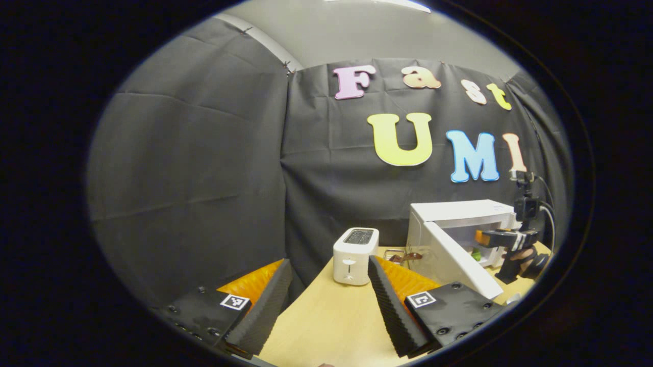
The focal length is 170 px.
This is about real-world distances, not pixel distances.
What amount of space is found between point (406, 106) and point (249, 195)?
1.00 meters

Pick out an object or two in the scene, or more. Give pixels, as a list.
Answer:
- table (326, 325)

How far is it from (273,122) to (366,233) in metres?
0.84

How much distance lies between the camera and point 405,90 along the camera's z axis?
0.75 metres

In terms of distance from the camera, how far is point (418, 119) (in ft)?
2.35

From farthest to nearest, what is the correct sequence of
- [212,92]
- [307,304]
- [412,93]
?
[412,93] > [212,92] > [307,304]

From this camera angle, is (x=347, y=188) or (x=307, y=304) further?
(x=347, y=188)

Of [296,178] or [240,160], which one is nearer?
[240,160]

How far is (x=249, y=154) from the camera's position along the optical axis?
27.90 inches

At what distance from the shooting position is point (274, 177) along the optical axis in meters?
0.86

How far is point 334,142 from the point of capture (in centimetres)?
84.7

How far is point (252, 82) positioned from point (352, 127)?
66.3 centimetres

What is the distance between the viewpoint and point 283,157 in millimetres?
924

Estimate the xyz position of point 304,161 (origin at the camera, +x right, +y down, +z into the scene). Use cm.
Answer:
(-12.2, -15.7, 88.5)

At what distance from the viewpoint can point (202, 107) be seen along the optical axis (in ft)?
1.47

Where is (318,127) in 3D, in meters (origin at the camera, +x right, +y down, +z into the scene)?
(-0.051, -0.392, 0.885)

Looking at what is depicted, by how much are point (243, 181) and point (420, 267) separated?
30.63 inches

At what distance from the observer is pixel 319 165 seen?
0.86 m
